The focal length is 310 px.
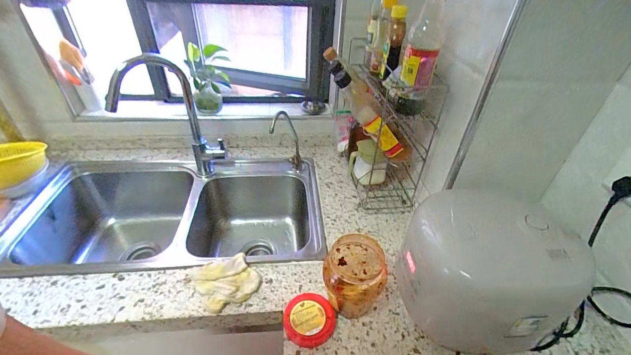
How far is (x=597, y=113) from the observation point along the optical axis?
1.889 feet

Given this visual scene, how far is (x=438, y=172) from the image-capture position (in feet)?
2.28

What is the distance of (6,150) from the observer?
2.568 feet

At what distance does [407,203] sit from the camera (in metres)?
0.81

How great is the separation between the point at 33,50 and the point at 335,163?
2.835 feet

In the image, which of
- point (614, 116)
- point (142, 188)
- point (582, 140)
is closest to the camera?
point (614, 116)

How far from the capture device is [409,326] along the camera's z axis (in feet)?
1.90

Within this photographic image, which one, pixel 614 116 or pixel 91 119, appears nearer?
pixel 614 116

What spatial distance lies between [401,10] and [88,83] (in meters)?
0.89

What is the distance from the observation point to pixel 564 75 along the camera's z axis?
54.7 cm

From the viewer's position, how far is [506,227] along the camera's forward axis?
20.32 inches

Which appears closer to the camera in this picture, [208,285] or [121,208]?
[208,285]

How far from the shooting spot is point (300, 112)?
1.03 meters

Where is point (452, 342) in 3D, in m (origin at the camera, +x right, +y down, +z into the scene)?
(0.241, 0.291, 0.536)

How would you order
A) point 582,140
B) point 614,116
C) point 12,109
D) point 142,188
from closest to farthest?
point 614,116
point 582,140
point 12,109
point 142,188

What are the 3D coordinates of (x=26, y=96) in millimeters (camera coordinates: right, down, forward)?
(-806, -226, 852)

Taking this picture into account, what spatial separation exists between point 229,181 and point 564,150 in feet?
2.74

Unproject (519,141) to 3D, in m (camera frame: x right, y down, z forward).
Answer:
(0.410, -0.072, 0.613)

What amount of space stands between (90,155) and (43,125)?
14.7 centimetres

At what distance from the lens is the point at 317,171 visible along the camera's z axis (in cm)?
95.3

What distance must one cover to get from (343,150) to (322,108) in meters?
0.17

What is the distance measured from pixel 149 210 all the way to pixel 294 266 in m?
0.71

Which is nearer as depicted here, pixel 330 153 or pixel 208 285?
pixel 208 285
